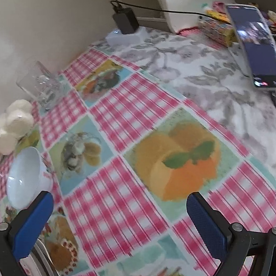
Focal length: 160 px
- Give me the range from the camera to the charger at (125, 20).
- 31.5cm
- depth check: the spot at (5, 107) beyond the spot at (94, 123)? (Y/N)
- Y
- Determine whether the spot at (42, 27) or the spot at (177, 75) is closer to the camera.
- the spot at (177, 75)
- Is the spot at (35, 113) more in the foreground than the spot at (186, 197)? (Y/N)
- N
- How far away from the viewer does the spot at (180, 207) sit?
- 17.2cm
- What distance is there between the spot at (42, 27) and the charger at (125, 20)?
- 29.8cm
